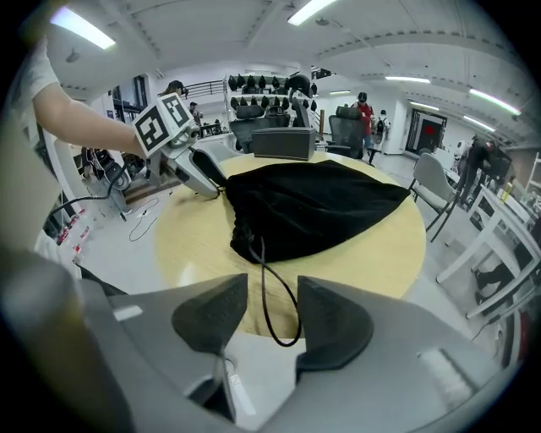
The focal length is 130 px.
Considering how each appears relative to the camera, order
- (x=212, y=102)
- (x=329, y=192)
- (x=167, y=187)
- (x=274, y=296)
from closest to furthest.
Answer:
(x=274, y=296) < (x=329, y=192) < (x=167, y=187) < (x=212, y=102)

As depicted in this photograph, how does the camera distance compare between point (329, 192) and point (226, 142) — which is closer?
point (329, 192)

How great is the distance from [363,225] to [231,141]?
1774 mm

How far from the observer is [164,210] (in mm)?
216

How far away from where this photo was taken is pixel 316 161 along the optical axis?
1.217 feet

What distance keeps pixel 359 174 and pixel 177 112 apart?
381 mm

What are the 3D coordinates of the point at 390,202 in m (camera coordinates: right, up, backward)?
(0.207, 0.018, -0.179)

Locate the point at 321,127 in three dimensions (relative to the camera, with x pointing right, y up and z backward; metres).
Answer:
(2.270, 4.029, -5.141)

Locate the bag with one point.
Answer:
(318,206)

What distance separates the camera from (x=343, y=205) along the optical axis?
7.17 inches

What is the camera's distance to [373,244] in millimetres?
129

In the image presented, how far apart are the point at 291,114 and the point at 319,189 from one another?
122.84 inches

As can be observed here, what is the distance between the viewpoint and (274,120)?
198.0 centimetres

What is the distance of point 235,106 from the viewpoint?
6.160ft

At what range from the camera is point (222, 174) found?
255mm

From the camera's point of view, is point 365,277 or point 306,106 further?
point 306,106

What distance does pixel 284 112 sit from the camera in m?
1.941

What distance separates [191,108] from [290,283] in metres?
4.848
